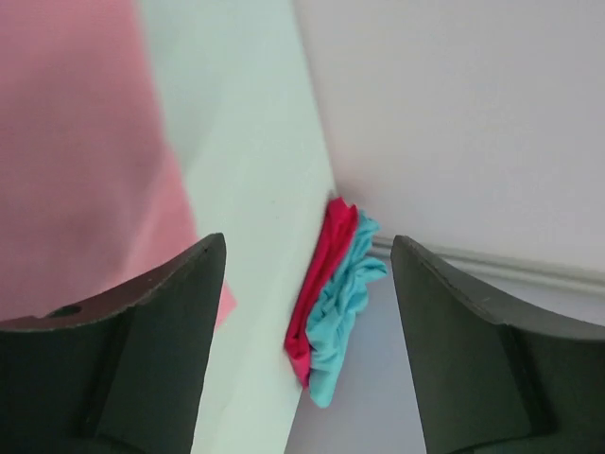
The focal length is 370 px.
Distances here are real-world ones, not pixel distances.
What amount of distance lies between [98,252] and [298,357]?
30.9cm

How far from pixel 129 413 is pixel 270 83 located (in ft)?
0.911

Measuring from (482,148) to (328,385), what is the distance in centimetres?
30.9

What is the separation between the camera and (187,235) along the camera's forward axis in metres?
0.222

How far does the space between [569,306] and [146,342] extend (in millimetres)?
591

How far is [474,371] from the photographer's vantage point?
7.1 cm

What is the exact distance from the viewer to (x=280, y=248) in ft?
1.194

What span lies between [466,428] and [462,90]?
12.34 inches

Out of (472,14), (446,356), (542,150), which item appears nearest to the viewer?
(446,356)

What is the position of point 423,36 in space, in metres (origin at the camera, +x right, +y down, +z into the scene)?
(0.095, -0.157, 0.297)

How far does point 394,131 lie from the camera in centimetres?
38.0

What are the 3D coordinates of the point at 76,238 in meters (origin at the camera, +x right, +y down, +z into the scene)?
(-0.094, 0.004, 0.150)

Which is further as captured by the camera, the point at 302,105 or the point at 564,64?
the point at 302,105

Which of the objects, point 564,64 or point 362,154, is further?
point 362,154

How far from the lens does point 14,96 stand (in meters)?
0.120

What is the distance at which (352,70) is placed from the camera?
1.115 feet

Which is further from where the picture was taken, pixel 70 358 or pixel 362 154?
pixel 362 154

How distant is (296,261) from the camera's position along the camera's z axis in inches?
16.16

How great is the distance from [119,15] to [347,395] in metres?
0.577

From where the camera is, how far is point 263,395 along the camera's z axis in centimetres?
36.7

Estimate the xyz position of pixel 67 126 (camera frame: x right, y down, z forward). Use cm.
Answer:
(-9.1, -4.0, 14.0)

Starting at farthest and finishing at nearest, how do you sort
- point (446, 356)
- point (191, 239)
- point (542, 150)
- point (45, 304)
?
point (542, 150), point (191, 239), point (45, 304), point (446, 356)

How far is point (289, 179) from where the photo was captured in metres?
0.360
